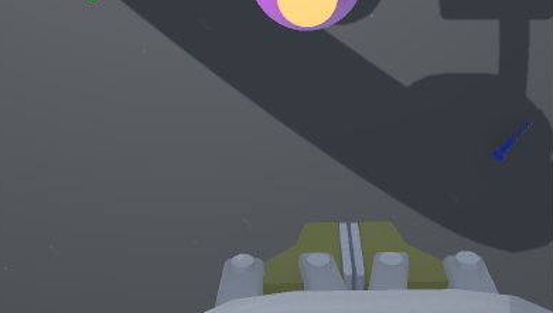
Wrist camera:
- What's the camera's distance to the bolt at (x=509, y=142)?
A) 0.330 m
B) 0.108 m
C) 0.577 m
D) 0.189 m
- C
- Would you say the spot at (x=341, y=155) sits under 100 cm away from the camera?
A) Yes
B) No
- A
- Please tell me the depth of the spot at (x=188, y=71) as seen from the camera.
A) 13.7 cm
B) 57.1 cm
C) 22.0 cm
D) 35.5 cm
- B
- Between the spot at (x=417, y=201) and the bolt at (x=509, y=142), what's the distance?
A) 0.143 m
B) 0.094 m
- B
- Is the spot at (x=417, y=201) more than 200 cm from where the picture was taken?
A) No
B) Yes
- A
